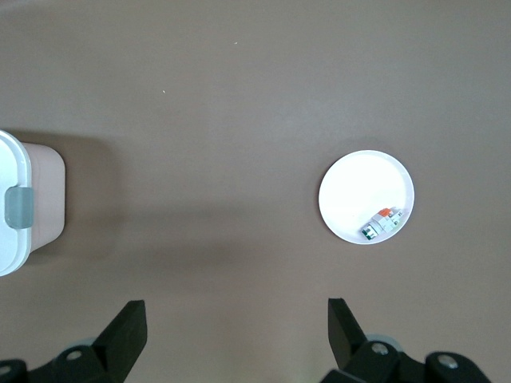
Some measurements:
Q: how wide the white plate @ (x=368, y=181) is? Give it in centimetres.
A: approx. 18.5 cm
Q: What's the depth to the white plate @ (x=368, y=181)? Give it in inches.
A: approx. 23.9 in
